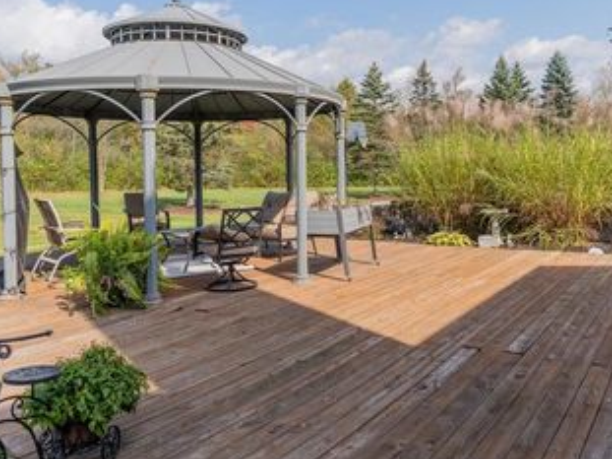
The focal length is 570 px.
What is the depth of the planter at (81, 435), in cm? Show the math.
Edges: (65, 447), (97, 436)
True span ≈ 13.9 cm
Span in the image = sqrt((97 - 65)^2 + (447 - 436)^2) = 34 px
Depth = focal length * true span / span in the image = 570 * 13.9 / 34 = 233.0 cm
